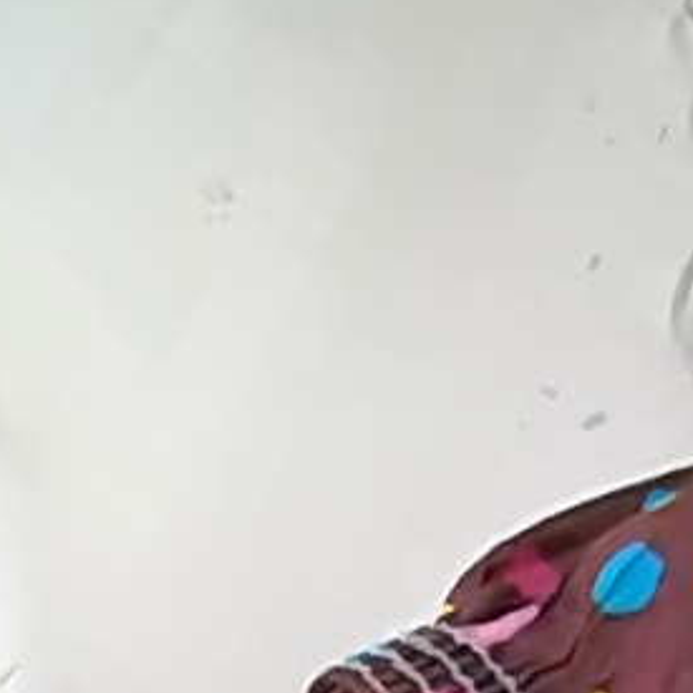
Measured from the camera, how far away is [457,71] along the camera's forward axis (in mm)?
520

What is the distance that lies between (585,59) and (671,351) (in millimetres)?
133

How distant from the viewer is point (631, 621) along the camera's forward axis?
0.272 meters

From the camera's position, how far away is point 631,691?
0.264 metres

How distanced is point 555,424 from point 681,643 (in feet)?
0.463

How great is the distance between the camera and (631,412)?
0.405m

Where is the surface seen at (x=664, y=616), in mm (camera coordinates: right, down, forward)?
(54, 46, 272)

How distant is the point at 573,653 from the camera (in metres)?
0.271

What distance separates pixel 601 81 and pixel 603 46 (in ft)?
0.061

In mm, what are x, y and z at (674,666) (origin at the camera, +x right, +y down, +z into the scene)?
(54, 53, 265)

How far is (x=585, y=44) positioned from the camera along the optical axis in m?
0.522

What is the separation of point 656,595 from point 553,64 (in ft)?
0.908

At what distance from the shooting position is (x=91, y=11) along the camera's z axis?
527mm

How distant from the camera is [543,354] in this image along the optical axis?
0.416m

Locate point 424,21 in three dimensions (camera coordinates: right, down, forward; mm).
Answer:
(26, -109, 531)

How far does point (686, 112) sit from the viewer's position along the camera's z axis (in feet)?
1.667

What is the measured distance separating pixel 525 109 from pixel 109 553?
21.9 centimetres
